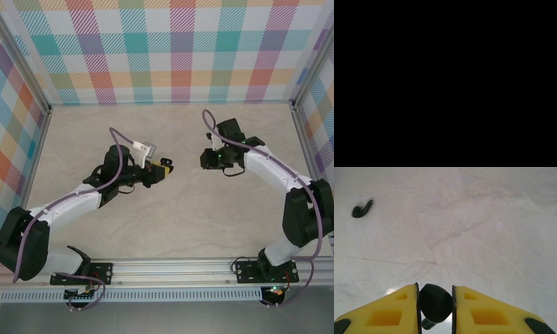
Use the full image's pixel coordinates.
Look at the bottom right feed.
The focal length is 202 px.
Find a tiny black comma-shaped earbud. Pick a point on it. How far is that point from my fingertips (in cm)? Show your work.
Where the fingertips would meet: pixel (436, 297), depth: about 9.3 cm
Tiny black comma-shaped earbud: pixel (436, 300), depth: about 8.6 cm
Forward = object depth - fingertip depth = 8.6 - 9.3 = -0.7 cm
Right of the fingertips: about 0.0 cm
Down from the fingertips: about -0.1 cm
Straight-line distance = sqrt(forward^2 + right^2 + down^2) = sqrt((-0.7)^2 + 0.0^2 + (-0.1)^2) = 0.7 cm
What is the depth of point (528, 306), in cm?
18.5
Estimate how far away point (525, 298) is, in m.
0.18
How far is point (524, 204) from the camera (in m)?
0.18
